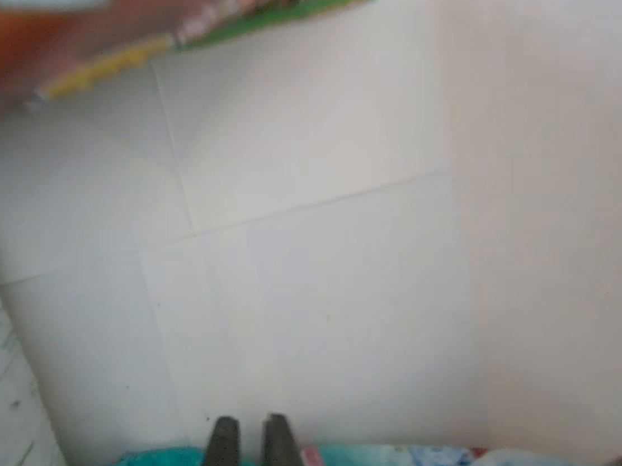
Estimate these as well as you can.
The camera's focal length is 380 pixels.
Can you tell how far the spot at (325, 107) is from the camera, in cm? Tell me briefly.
10.0 centimetres or so.
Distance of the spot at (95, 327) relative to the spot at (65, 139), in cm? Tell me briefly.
~4.9 centimetres
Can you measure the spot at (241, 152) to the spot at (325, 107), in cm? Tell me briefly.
About 2.5 centimetres, straight-line.
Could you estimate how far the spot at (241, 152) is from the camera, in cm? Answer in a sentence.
It's about 9.8 centimetres away.
